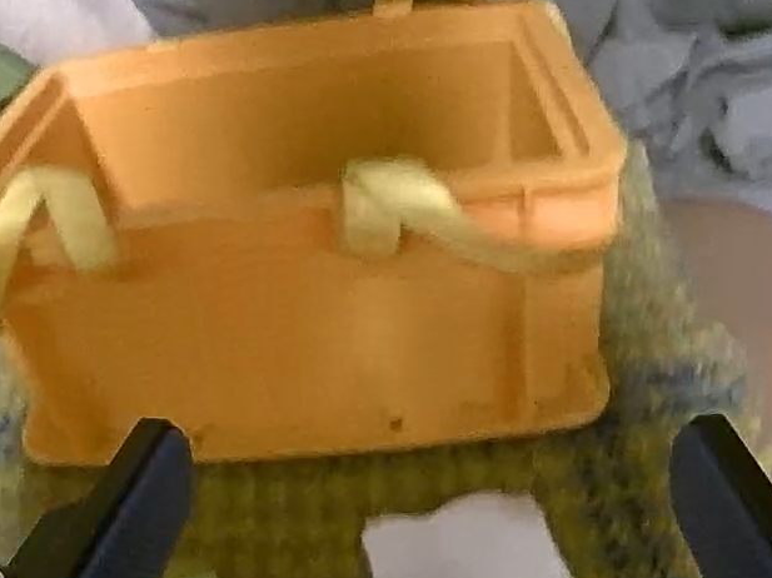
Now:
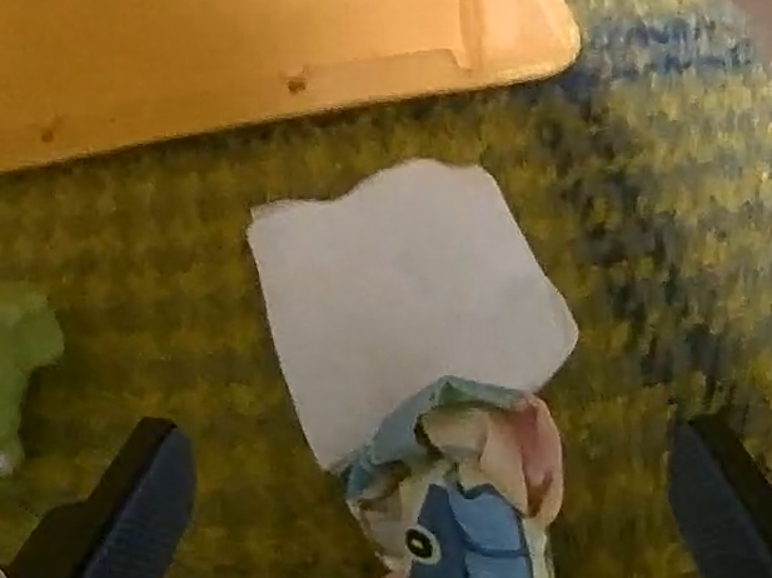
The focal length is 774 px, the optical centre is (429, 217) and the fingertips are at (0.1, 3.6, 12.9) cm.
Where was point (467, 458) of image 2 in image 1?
out of view
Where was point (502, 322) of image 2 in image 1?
out of view
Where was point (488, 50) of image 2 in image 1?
[540, 403]
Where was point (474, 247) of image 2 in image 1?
[523, 558]
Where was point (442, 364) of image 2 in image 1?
out of view
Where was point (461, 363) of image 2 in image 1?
out of view
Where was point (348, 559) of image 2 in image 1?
out of view
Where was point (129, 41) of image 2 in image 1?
[271, 384]
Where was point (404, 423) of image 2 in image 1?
out of view
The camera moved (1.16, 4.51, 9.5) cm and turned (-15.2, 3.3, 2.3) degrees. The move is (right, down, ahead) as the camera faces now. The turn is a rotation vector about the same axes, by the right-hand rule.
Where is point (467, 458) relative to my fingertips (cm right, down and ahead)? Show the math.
In image 1: out of view, so can't triangulate
Depth ~ 14.6 cm
Right of the camera ~ 0.7 cm
Down from the camera ~ 4.7 cm
From the fingertips = (right, down, depth) - fingertips = (0.7, 4.7, 14.6) - (0.1, 3.6, 12.9) = (0.6, 1.1, 1.7) cm
Would the fingertips close on that exact spot? maybe
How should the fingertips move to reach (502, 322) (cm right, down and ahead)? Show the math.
In image 1: out of view, so can't triangulate
Depth ~ 19.2 cm
Right of the camera = (x - centre x) * depth / focal length = (502 - 429) * 19.2 / 774 = 1.8 cm
Down from the camera = (y - centre y) * depth / focal length = (322 - 217) * 19.2 / 774 = 2.6 cm
From the fingertips = (right, down, depth) - fingertips = (1.8, 2.6, 19.2) - (0.1, 3.6, 12.9) = (1.7, -1.0, 6.3) cm
Would the fingertips close on that exact spot? no
